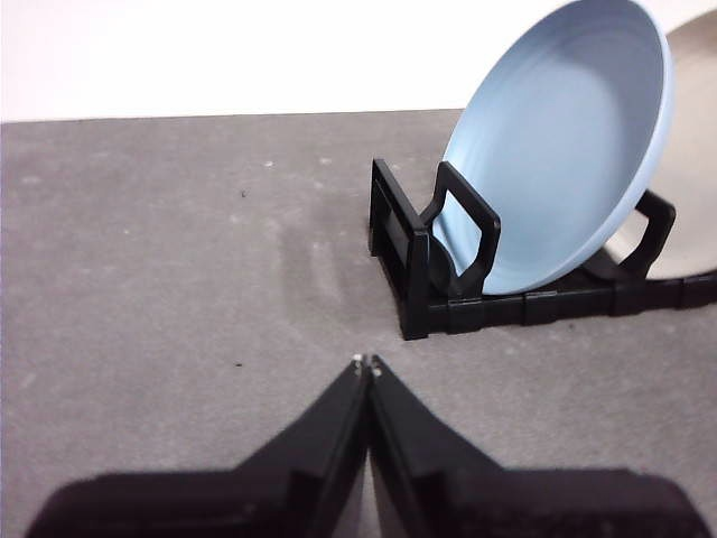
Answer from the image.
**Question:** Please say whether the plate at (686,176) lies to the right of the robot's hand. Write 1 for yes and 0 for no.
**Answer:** 1

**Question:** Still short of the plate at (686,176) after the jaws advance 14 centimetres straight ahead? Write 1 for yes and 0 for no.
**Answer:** 1

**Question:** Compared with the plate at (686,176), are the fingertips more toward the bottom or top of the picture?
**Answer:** bottom

